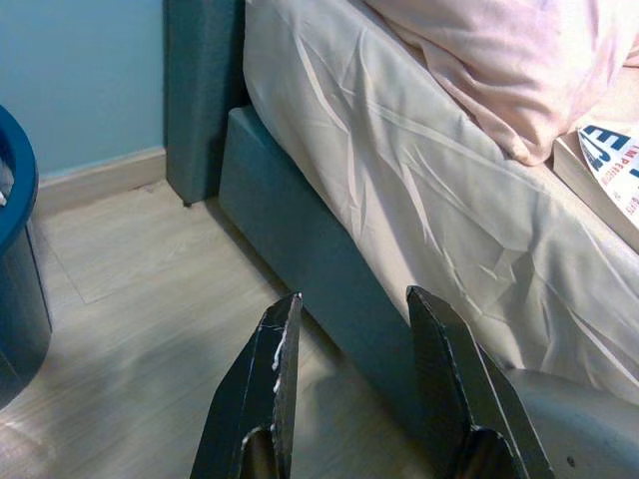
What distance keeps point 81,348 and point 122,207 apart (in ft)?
0.850

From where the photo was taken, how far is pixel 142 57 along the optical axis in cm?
55.1

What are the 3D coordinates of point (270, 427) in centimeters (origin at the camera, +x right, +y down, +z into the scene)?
(-0.9, 3.1, 6.6)

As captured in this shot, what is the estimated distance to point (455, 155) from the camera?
1.097 feet

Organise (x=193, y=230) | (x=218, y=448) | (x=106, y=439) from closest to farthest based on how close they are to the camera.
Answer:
(x=218, y=448), (x=106, y=439), (x=193, y=230)

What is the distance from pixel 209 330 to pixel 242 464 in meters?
0.578

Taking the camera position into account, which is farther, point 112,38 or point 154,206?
point 154,206

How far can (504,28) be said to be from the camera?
0.312 m

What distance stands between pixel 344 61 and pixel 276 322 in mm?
351

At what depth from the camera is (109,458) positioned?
1.552 feet

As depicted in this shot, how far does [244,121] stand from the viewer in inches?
20.93

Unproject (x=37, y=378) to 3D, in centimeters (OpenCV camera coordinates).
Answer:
(-35.3, 17.4, 49.9)

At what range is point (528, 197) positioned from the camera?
0.308 metres

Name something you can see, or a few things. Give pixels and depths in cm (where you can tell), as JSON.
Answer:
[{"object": "creased cream sheet", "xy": [398, 180], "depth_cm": 37.8}, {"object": "bed", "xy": [299, 249]}]

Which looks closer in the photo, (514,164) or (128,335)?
(514,164)

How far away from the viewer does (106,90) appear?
554mm

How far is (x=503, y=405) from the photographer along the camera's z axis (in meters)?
0.069

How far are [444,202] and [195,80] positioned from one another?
1.235ft
